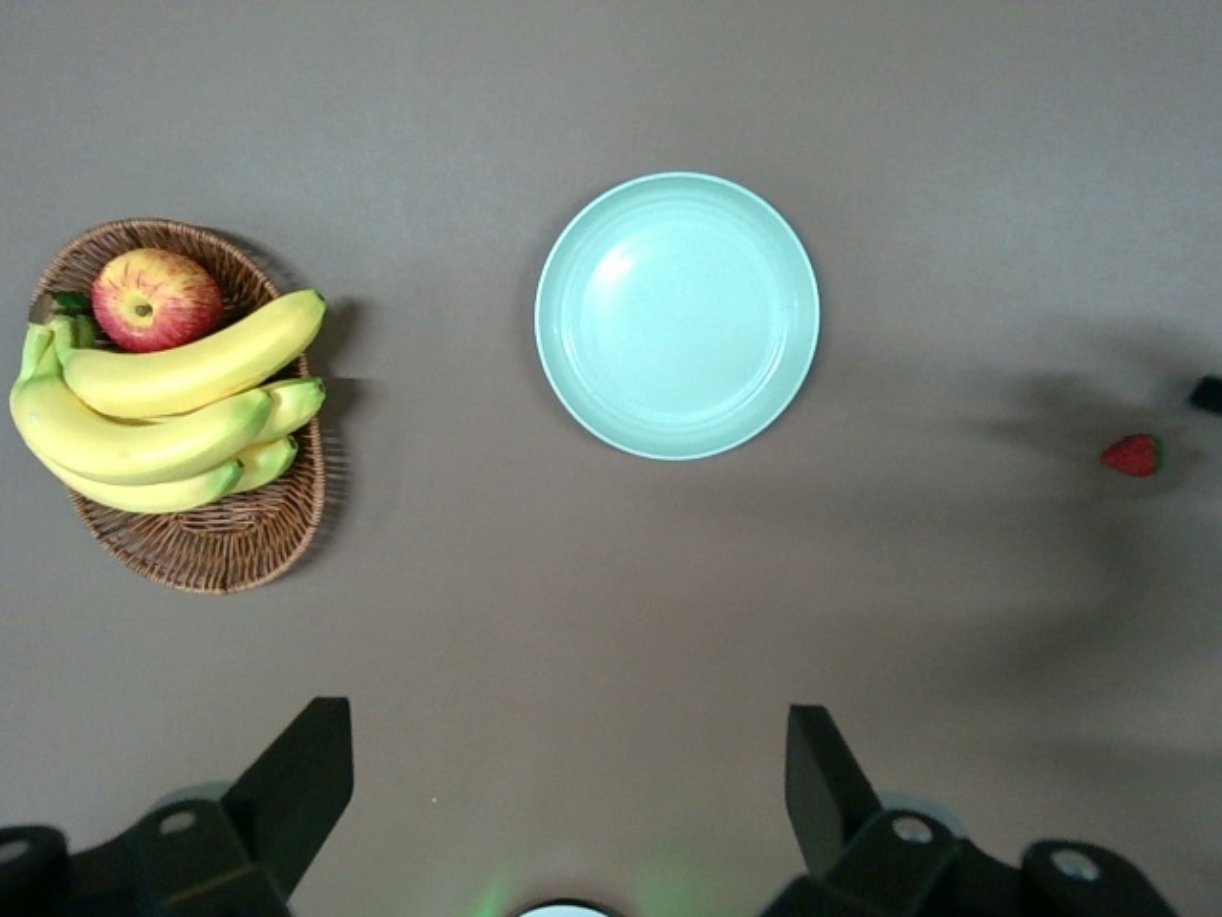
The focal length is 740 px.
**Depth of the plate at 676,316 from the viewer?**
21.1 in.

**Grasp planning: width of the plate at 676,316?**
7.8 in.

